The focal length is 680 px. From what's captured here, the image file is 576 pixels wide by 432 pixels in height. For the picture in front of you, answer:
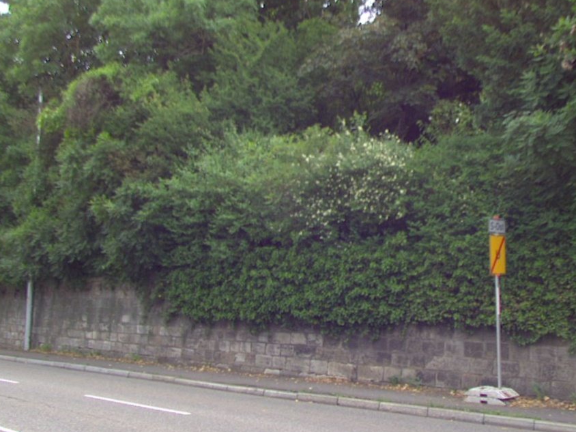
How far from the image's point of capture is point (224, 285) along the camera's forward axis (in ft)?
53.1

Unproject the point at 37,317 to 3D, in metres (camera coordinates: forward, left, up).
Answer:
(25.15, 9.22, -3.65)

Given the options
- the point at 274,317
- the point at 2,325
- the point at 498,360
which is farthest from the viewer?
the point at 2,325

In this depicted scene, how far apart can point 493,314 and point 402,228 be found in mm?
2705

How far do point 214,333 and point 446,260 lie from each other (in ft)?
23.3

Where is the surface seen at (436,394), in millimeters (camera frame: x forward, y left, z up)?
(12102, -2709, -3159)

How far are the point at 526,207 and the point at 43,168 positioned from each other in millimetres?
16847

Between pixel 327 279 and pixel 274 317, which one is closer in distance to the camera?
pixel 327 279

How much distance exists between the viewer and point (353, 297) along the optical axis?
1336 centimetres

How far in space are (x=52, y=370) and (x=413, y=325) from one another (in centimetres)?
1204

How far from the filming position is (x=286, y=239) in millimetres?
14681

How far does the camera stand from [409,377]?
496 inches

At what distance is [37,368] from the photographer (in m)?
20.7

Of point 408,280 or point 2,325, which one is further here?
point 2,325

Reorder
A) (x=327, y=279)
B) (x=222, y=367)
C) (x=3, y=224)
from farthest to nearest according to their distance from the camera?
(x=3, y=224) → (x=222, y=367) → (x=327, y=279)

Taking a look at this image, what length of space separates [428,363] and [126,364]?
33.9ft

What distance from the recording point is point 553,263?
10.8 meters

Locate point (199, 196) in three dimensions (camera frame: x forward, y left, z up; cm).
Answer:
(1645, 209, 44)

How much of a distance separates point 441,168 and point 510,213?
195 cm

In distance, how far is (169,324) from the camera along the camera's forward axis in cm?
1856

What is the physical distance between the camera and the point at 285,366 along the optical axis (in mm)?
14964

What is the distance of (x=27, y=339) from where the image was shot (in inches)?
973

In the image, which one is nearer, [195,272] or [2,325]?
[195,272]
